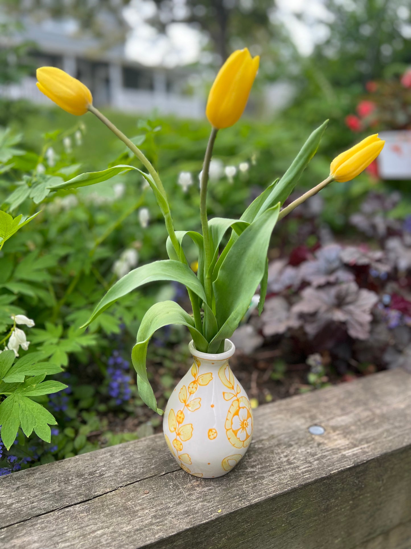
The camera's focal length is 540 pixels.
Estimate how far from the lens the pear shaped bud vase at pixel x=209, y=416 is.

It's 17.3 inches away.

Is the curved green leaf at pixel x=241, y=275 further away from the camera than the yellow tulip at pixel x=231, y=89? Answer yes or no.

Yes

I want to know how far the tulip stem at pixel x=162, y=208 is from the camera.

About 17.2 inches from the camera.

